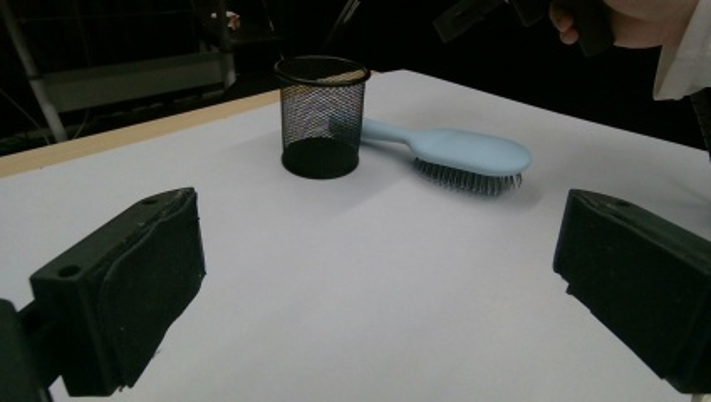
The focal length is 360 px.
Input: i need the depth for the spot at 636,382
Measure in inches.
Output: 8.0 in, roughly.
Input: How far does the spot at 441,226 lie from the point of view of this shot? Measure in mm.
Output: Estimated at 311 mm.
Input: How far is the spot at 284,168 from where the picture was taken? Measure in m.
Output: It's 0.376 m away.
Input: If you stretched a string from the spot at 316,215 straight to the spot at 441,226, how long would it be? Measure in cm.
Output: approx 10.8 cm
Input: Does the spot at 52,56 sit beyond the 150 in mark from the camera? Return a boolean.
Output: false
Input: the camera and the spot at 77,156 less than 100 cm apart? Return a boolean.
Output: true
